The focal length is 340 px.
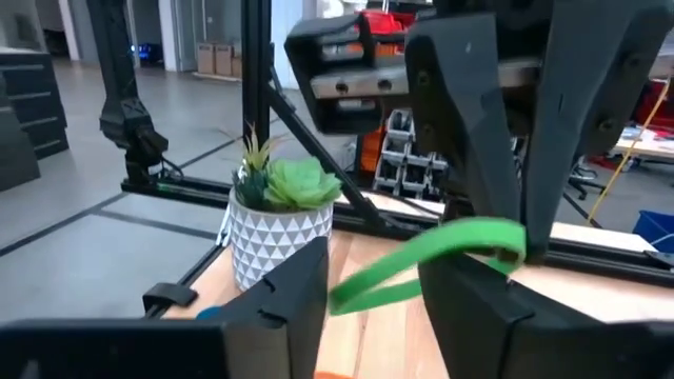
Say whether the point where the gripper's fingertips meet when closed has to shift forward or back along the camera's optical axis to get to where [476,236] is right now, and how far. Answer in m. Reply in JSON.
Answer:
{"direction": "back", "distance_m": 0.026}

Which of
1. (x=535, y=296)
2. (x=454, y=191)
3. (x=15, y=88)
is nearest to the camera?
(x=535, y=296)

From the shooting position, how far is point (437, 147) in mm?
144

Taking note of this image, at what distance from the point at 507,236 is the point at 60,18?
6989mm

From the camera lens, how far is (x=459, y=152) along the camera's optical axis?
11.6 centimetres

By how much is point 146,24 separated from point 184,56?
0.72 m

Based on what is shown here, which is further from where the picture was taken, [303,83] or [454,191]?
[454,191]

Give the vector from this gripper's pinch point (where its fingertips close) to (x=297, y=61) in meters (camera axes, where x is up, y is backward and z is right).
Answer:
(0.079, -0.049, -0.030)

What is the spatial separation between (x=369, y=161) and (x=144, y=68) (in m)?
5.17

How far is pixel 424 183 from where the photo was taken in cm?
212.5

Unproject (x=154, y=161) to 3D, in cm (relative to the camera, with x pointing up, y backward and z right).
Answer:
(5.8, -65.4, -35.6)

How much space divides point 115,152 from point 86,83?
2.43 m

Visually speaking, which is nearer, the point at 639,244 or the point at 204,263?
the point at 204,263

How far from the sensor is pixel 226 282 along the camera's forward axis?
1.476 feet

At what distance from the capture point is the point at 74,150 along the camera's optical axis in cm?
315.2

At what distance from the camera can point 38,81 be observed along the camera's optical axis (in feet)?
8.86

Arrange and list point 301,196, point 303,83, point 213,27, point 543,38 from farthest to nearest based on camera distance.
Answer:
point 213,27 → point 301,196 → point 303,83 → point 543,38

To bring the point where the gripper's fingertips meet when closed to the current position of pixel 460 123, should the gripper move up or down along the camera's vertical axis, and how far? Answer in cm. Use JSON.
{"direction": "up", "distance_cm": 4.0}

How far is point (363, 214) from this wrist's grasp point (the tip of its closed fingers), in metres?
0.48

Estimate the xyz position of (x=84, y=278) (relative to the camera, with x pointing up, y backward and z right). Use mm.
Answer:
(-418, -1625, -1224)

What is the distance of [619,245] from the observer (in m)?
0.61

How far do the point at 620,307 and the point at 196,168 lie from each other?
283.5 cm

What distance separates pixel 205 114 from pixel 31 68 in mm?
1900

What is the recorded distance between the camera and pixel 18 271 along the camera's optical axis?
5.345 feet

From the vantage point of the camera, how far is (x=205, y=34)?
5.71 meters

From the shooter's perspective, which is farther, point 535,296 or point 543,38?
point 543,38

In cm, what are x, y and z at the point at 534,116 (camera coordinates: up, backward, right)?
(2.2, -9.8, 5.7)
